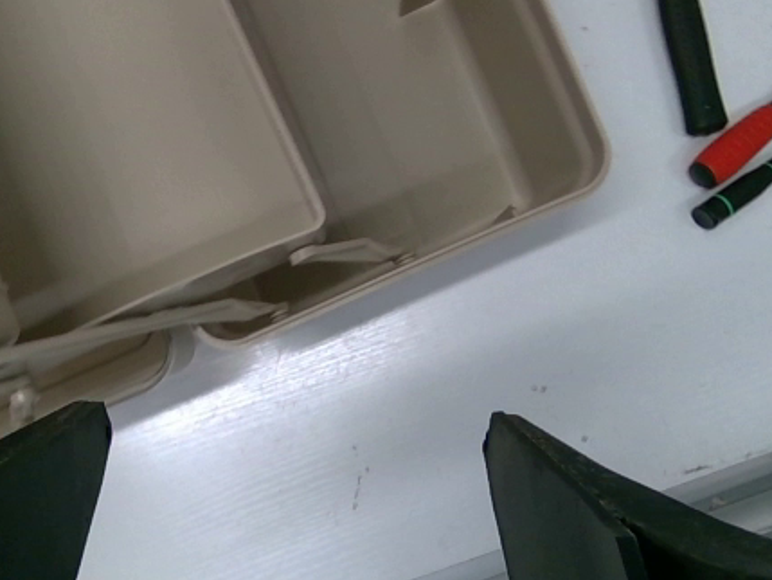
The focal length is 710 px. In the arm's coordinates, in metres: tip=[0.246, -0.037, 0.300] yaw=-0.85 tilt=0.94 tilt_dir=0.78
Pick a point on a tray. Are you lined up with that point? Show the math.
Tray: at (105, 87)
Going straight down, the gripper lands at: (356, 400)
Error right in the image: about -0.108 m
Error up in the image: about 0.143 m
Image right, in the arm's axes = (cos(yaw), sin(yaw)) = (cos(-0.85), sin(-0.85)) = (0.660, -0.751)
Image up, in the arm's axes = (-sin(yaw), cos(yaw)) = (0.751, 0.660)
Move = error right * image right + error up * image up = -0.108 * (0.660, -0.751) + 0.143 * (0.751, 0.660) = (0.036, 0.175) m
New position = tip + move = (0.246, -0.037) + (0.036, 0.175) = (0.282, 0.138) m
Length of the move = sqrt(0.036^2 + 0.175^2) = 0.179 m
Lined up (within 0.02 m)? 0.179 >= 0.02, so no
